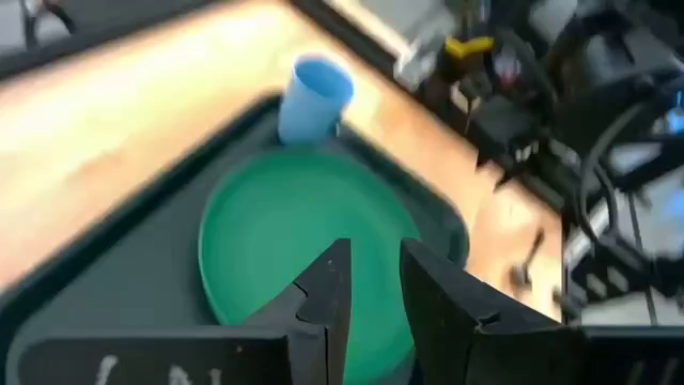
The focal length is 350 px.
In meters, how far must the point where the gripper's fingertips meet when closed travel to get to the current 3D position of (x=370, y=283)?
0.302

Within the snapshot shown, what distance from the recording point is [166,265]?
1.040 ft

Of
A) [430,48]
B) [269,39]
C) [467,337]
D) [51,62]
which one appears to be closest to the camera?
[467,337]

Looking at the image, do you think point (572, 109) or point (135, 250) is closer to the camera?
point (572, 109)

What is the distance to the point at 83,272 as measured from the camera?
0.936 ft

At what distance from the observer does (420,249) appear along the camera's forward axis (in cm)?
9.3

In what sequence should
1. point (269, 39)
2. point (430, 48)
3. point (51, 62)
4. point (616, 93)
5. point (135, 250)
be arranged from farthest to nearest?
point (430, 48) → point (269, 39) → point (51, 62) → point (135, 250) → point (616, 93)

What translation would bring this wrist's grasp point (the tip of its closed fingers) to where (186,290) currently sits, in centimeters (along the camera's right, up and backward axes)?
(-15.4, -6.7, -20.4)

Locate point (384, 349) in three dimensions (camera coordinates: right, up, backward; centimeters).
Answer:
(4.0, -15.5, -35.0)

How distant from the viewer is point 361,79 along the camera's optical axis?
61.5 centimetres

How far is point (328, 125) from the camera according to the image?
0.418m

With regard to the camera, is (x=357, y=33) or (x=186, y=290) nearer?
(x=186, y=290)

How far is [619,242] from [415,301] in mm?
810

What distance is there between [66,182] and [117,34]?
210 mm

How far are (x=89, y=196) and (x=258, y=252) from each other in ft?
0.539

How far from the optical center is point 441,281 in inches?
2.90

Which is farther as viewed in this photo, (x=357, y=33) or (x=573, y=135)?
(x=357, y=33)

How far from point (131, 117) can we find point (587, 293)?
898 millimetres

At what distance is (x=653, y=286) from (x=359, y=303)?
0.669 m

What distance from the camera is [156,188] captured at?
333 mm

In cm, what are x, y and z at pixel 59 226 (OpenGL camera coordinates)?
(-24.6, -2.6, -29.5)

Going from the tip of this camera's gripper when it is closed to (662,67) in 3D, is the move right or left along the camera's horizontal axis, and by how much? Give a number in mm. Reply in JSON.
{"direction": "right", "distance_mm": 192}

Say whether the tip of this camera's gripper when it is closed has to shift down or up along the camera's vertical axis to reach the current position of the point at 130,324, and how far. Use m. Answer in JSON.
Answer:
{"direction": "down", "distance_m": 0.087}

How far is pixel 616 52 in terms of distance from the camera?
0.240 m

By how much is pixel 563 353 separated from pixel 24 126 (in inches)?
17.41

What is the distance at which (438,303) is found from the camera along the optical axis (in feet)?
0.240

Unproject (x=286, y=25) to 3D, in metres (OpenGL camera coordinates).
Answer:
(-0.101, 0.298, -0.601)
